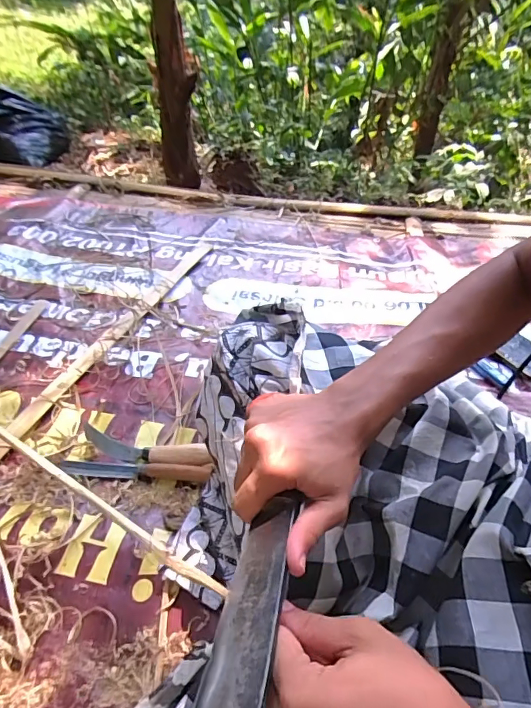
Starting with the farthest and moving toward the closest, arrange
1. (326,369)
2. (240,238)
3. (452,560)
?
(240,238), (326,369), (452,560)

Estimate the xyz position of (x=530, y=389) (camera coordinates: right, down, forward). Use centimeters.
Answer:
(40.6, 5.3, 69.2)

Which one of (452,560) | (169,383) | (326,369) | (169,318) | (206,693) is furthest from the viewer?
(169,318)

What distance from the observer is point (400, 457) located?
0.44 meters

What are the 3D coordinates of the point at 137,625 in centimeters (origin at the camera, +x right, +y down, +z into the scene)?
(-13.0, 27.5, 48.4)

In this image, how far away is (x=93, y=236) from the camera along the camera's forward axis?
1.04 metres

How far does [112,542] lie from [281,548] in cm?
32.8

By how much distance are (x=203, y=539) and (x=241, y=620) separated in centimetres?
28.5

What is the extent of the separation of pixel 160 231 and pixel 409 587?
926 mm

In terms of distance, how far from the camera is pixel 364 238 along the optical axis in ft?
3.44

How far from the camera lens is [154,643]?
0.47 m

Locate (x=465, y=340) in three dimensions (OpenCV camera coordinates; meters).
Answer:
(0.167, -0.012, 0.377)

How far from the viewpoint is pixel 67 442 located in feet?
2.08

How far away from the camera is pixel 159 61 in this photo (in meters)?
1.71

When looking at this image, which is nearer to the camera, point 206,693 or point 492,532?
point 206,693

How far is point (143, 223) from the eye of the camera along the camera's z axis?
3.577ft

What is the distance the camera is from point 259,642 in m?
0.24

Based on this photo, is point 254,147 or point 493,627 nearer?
point 493,627

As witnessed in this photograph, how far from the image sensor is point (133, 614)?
49.0cm

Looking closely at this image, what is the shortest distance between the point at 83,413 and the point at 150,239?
1.690 ft

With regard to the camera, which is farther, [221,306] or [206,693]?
[221,306]

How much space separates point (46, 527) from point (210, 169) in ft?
6.70

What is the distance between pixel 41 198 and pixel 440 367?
120.1 centimetres
